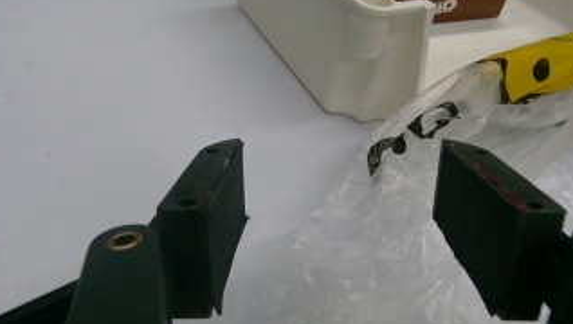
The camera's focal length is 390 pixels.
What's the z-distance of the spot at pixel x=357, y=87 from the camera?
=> 21.2 centimeters.
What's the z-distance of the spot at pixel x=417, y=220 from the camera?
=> 17.4 centimeters.
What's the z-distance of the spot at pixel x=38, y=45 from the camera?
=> 24.4 centimeters.
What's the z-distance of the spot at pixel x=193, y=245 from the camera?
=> 6.7 centimeters.
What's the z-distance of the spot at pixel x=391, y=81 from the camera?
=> 20.1 centimeters.
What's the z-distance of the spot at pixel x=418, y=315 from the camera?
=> 15.1 centimeters.
